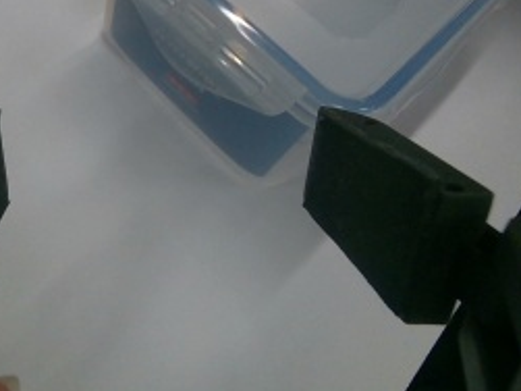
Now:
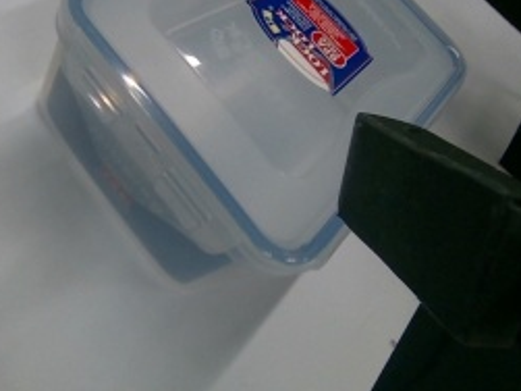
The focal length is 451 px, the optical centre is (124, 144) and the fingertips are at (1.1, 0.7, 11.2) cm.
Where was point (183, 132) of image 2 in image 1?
[235, 6]
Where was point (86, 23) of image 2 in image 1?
out of view
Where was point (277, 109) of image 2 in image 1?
out of view
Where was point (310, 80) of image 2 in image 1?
out of view
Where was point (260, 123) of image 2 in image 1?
out of view
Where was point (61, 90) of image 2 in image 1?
[121, 5]
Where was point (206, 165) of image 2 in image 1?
[260, 32]
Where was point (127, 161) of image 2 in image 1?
[187, 50]
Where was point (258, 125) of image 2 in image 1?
out of view
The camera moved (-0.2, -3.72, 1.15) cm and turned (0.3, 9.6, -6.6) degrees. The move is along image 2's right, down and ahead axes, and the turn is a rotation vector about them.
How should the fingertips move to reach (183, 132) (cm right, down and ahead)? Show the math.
In image 1: (235, 6)
Lens distortion: small
With the camera's turn undone = (235, 6) rotated by (-0.3, -9.6, 6.6) degrees = (172, 22)
Parallax in y = 22 - 132 = -110 px
Pixels from centre = 22 - 144 = -122 px
Depth = (focal length * move down - pixels from centre * move ahead) / parallax = (451 * (-3.72) - (-122) * 1.15) / (-110) = (-1677.72 - (-140.3)) / (-110) = -1537.42 / (-110) = 14.0 cm
Right of the camera = (x - centre x) * depth / focal length = (183 - 124) * 14.0 / 451 = 1.8 cm
Down from the camera = (y - centre y) * depth / focal length = (132 - 144) * 14.0 / 451 = -0.4 cm
Offset = (right, down, depth) - fingertips = (1.8, -0.4, 14.0) - (1.1, 0.7, 11.2) = (0.7, -1.1, 2.8) cm
Between the fingers? no
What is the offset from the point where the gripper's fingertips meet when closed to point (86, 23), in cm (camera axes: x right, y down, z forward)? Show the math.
In image 1: out of view, so can't triangulate
Depth: about 14.4 cm
Right of the camera = (x - centre x) * depth / focal length = (86 - 124) * 14.4 / 451 = -1.2 cm
Down from the camera = (y - centre y) * depth / focal length = (23 - 144) * 14.4 / 451 = -3.9 cm
Offset = (right, down, depth) - fingertips = (-1.2, -3.9, 14.4) - (1.1, 0.7, 11.2) = (-2.3, -4.6, 3.2) cm
Between the fingers? no
